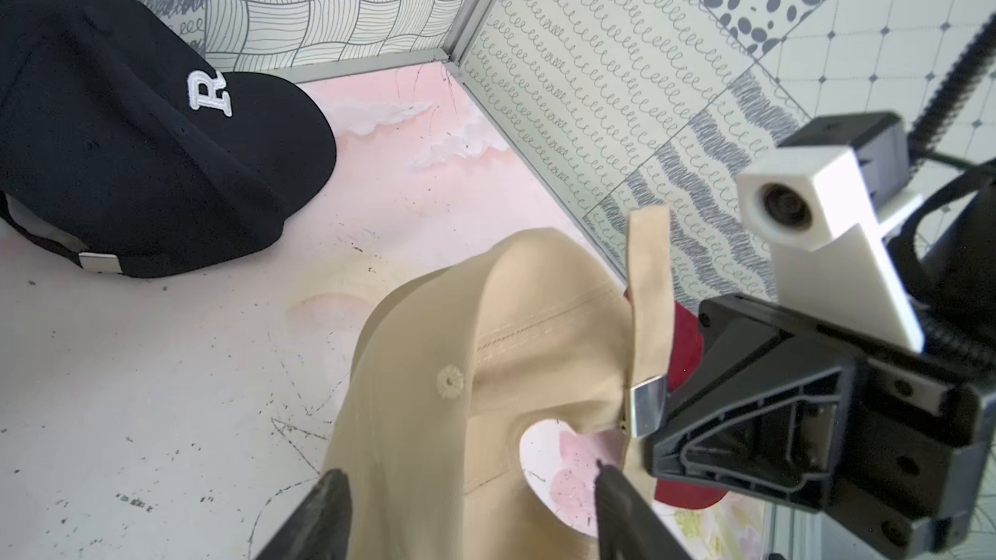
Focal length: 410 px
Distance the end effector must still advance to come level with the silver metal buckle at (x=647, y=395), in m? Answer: 0.049
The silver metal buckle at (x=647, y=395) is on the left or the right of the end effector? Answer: right
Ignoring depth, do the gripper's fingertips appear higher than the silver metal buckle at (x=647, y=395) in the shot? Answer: no
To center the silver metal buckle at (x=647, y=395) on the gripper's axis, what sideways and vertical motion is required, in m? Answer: 0.064 to the right, 0.020 down
